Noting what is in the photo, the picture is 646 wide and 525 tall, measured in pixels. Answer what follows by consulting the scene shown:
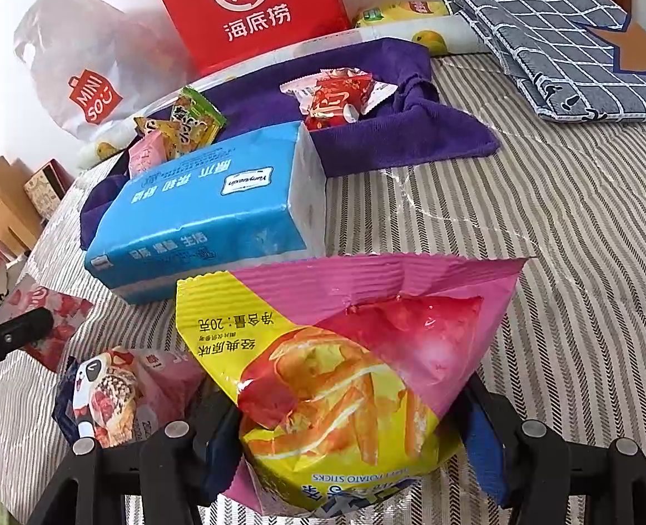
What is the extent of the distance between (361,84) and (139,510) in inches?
13.82

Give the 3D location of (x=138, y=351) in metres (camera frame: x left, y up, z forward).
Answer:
(0.092, -0.043, 0.149)

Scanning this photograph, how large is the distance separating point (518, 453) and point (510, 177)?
18.8 cm

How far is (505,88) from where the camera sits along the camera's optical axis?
0.272 m

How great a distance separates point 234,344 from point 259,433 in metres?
0.024

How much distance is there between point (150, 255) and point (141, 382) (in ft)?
0.264

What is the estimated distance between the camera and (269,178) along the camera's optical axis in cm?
16.6

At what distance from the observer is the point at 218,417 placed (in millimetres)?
80

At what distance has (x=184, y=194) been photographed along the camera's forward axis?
0.595ft

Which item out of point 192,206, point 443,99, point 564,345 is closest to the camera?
point 564,345

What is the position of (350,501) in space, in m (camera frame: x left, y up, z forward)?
(-0.006, -0.061, 0.072)

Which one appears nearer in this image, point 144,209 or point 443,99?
point 144,209

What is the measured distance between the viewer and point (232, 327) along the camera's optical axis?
0.295 ft

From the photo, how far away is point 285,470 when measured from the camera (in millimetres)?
69

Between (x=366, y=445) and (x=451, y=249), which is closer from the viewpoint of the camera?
(x=366, y=445)

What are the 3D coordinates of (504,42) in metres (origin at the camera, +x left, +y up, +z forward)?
(-0.162, 0.207, 0.236)

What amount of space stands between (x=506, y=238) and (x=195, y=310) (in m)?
0.160

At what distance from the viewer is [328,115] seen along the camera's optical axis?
0.259 metres

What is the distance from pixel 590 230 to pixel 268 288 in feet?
0.607

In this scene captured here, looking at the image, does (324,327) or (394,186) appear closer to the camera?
(324,327)

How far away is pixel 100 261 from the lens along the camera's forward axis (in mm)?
186

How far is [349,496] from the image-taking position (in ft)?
0.232

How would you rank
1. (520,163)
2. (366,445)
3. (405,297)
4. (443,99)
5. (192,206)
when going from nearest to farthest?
(366,445) < (405,297) < (192,206) < (520,163) < (443,99)
